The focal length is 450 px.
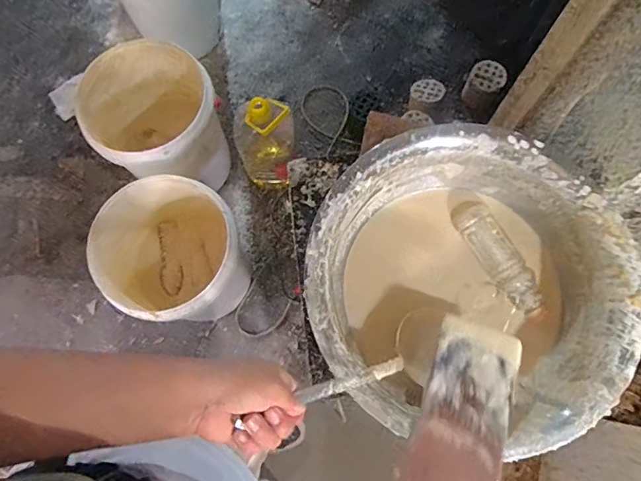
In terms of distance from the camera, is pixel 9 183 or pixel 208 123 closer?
pixel 208 123

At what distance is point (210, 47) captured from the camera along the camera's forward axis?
1401 mm

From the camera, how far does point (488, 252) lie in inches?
26.87

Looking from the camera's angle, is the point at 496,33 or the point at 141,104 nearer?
the point at 141,104

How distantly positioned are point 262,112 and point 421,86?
50.9cm

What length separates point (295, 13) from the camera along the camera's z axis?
1.477 meters

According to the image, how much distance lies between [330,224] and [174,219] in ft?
1.987

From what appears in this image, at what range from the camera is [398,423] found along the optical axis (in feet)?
1.736

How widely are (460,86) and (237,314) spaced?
93.7 centimetres

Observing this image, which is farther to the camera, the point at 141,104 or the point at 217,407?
the point at 141,104

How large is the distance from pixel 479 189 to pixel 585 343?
0.868ft

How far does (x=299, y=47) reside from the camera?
1442 mm

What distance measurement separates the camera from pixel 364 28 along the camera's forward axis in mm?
1413

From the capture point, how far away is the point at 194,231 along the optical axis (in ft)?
3.624

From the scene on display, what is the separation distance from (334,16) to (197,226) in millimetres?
842

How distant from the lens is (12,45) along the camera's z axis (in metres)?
1.375

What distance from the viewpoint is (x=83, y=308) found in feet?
3.997

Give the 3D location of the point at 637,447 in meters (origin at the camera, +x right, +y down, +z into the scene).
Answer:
(0.558, 0.365, 0.801)

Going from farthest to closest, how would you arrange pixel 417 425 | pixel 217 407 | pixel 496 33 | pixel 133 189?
pixel 496 33 → pixel 133 189 → pixel 417 425 → pixel 217 407

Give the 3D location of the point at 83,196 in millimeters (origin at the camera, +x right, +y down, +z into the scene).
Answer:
(-676, -125, 1296)

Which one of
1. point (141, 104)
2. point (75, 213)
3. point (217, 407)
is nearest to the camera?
point (217, 407)

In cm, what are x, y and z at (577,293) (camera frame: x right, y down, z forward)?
(36.6, 7.6, 64.8)

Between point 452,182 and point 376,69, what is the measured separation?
2.605 feet
